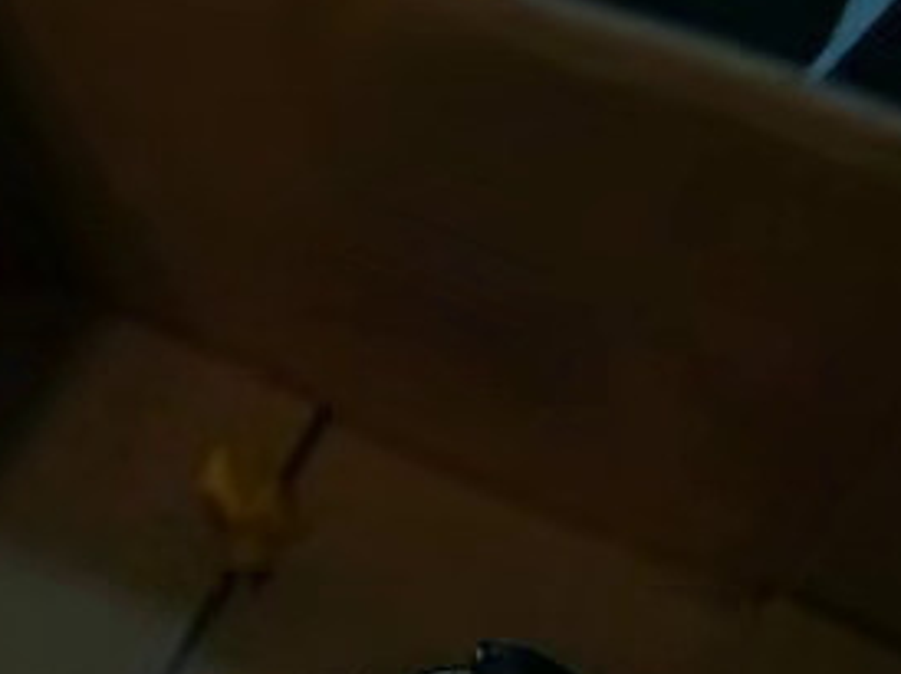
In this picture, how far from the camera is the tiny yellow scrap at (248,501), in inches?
14.7
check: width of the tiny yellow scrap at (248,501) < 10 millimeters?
no
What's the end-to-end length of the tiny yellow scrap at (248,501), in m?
0.038
